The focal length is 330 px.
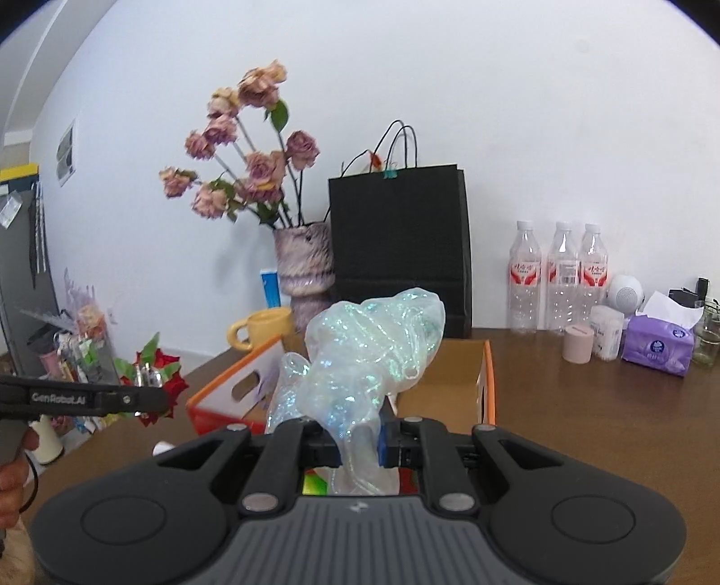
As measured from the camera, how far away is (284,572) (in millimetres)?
38

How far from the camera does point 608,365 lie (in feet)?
1.469

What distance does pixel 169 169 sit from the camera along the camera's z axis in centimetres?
59.6

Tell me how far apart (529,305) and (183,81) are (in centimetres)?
120.4

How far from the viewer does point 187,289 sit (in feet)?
3.413

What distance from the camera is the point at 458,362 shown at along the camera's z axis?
1.517ft

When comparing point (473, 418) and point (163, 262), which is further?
point (163, 262)

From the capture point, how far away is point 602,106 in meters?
0.424

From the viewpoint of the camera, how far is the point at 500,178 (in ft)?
1.890

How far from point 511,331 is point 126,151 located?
1482 mm

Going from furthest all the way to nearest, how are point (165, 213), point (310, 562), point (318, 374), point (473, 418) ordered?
point (165, 213)
point (473, 418)
point (318, 374)
point (310, 562)

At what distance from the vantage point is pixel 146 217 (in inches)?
40.42

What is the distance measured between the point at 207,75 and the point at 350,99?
0.526m

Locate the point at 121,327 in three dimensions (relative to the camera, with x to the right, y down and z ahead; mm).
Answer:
(-1191, 14, 1364)

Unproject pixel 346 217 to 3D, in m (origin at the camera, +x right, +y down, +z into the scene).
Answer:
(-0.026, -0.202, 0.607)

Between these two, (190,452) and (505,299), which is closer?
(190,452)

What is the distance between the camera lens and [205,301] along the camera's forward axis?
1019 millimetres

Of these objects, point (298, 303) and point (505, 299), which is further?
point (298, 303)

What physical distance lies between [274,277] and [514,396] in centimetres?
57.1

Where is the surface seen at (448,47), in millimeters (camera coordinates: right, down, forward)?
(187, -582, 503)

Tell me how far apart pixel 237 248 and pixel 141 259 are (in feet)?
1.860

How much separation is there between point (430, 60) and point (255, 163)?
1.408ft

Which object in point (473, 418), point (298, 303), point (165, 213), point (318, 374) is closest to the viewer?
point (318, 374)
